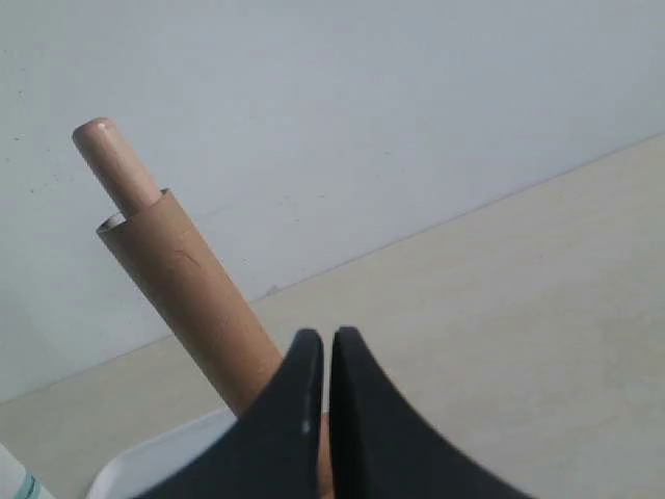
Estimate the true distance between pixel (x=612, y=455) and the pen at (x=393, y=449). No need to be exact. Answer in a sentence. I can't answer that: there isn't a pen in the photo.
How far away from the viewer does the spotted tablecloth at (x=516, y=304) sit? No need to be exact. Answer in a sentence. I can't see the spotted tablecloth here.
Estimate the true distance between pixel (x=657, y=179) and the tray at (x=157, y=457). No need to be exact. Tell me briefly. ~24 inches
